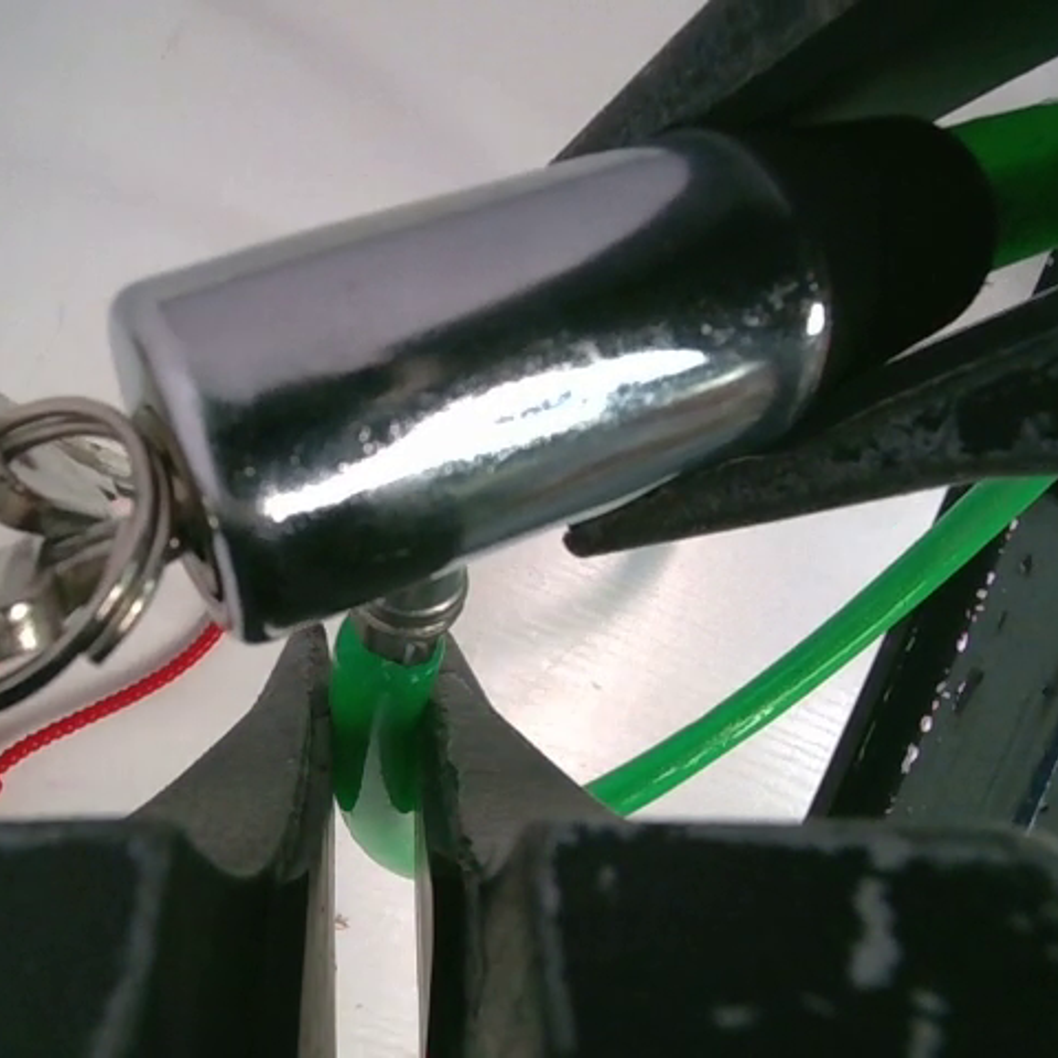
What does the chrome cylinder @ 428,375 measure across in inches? about 0.8 inches
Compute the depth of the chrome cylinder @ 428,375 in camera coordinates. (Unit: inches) about 2.0 inches
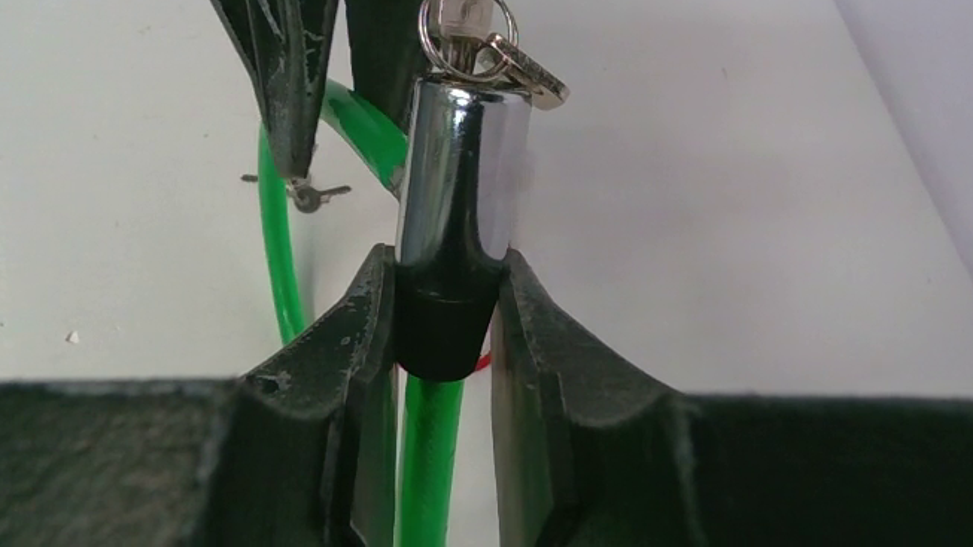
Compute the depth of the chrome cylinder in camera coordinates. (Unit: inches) about 4.3 inches
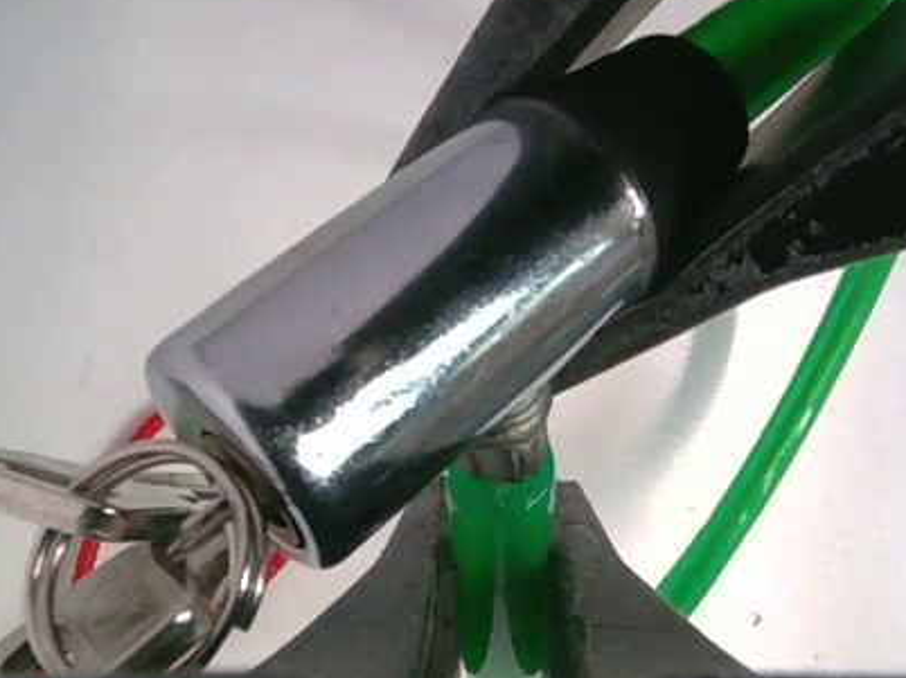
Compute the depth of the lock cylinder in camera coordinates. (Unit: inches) about 2.8 inches
